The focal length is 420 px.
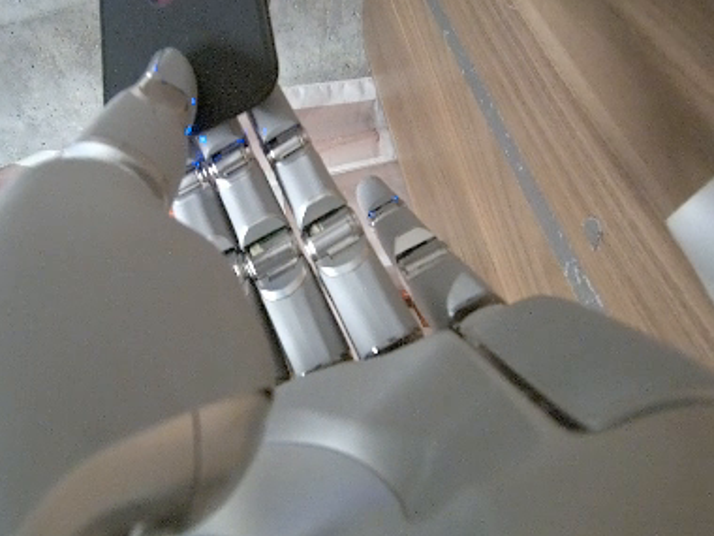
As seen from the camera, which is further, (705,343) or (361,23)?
(361,23)

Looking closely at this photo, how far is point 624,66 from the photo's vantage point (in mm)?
243

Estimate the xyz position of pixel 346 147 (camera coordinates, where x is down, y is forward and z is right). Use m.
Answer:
(-0.194, 0.740, -0.024)

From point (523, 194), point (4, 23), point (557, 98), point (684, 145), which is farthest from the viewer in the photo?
point (4, 23)

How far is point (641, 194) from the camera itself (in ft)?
0.802

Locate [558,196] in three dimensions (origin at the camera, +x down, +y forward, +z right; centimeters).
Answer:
(-4.4, 31.0, 12.8)

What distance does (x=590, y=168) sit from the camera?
0.277m

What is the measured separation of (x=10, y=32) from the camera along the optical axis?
25.09 inches

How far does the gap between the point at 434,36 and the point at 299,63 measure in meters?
0.453

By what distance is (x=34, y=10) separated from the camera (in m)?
0.623

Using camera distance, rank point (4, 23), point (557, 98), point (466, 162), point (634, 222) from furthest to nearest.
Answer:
point (4, 23) > point (466, 162) > point (557, 98) > point (634, 222)

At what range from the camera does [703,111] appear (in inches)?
8.21

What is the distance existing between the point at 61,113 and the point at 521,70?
2.912 ft

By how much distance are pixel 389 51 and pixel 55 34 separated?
60.3 centimetres

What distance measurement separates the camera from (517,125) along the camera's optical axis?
345 mm

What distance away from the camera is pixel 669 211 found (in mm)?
232

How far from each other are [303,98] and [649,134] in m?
0.630

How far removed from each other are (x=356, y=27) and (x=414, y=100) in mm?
345

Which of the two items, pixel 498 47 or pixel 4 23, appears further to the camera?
pixel 4 23

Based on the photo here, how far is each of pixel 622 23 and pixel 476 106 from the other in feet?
0.550

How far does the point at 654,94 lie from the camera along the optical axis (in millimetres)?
229

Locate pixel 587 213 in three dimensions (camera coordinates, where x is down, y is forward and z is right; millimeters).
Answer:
(-30, 286, 133)

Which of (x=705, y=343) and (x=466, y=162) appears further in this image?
(x=466, y=162)
